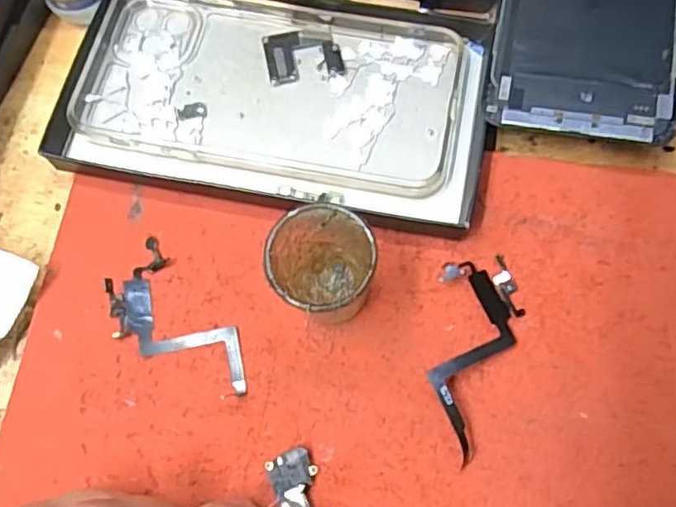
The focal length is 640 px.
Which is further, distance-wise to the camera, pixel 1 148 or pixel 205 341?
pixel 1 148

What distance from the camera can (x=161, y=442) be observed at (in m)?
0.24

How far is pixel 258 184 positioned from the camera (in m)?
0.26

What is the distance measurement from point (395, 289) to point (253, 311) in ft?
0.19

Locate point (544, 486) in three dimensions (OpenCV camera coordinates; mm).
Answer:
(74, 84, 230)

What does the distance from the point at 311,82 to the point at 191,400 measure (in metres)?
0.14

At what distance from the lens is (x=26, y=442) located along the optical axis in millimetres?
245

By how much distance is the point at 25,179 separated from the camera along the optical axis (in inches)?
11.03

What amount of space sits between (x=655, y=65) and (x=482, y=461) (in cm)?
16.8

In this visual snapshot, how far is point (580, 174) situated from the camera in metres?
0.26

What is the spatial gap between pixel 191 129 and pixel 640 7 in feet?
0.64

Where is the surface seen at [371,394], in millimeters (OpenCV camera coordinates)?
(13, 53, 243)

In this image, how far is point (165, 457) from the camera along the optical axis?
240 millimetres

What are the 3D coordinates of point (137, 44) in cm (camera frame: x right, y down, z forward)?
(-9.1, -9.5, 28.8)

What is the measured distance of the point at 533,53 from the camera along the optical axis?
258 mm

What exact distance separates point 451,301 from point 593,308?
5.5 centimetres

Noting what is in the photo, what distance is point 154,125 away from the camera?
27.4cm

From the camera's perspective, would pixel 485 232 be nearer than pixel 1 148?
Yes

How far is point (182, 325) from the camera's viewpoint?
0.829ft

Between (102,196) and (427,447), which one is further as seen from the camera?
(102,196)
